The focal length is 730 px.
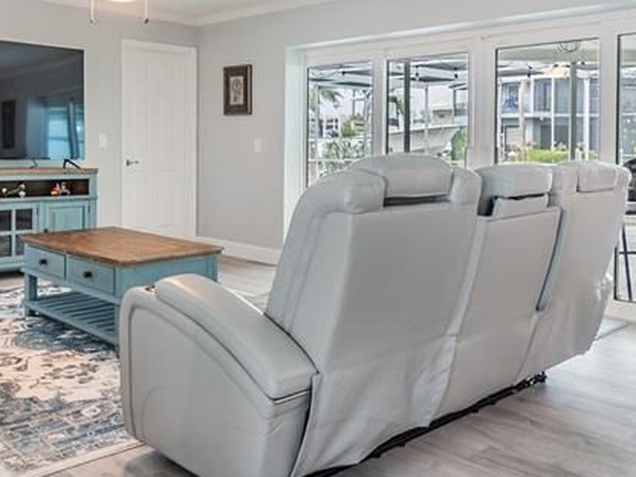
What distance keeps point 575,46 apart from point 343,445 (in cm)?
359

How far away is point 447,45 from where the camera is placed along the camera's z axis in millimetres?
5456

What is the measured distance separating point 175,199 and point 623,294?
164 inches

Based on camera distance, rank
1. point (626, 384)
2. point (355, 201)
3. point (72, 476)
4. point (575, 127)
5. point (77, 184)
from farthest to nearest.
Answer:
1. point (77, 184)
2. point (575, 127)
3. point (626, 384)
4. point (72, 476)
5. point (355, 201)

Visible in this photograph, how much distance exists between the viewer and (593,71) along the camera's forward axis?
187 inches

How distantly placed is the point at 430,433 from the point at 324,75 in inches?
168

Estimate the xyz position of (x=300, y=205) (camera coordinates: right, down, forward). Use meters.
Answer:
(-0.05, -0.09, 1.99)

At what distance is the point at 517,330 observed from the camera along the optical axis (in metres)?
2.84

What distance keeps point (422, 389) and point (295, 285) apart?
66cm

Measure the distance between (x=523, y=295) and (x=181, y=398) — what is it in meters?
1.32

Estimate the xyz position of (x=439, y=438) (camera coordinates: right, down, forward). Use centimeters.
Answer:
(44, 71, 277)

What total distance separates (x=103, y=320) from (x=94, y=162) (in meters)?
2.97

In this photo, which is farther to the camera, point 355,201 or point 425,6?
point 425,6

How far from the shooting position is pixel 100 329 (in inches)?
144

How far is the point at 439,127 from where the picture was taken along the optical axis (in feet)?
18.8

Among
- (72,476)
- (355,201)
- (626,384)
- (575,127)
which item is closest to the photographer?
(355,201)

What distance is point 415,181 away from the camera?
2072mm

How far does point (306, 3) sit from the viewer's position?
6.12 metres

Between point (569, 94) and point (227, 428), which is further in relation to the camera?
point (569, 94)

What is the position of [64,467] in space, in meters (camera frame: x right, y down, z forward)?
(-0.82, 0.73, 2.42)

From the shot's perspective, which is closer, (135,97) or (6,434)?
(6,434)

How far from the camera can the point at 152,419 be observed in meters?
2.36

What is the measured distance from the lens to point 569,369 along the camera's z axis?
3.65 meters
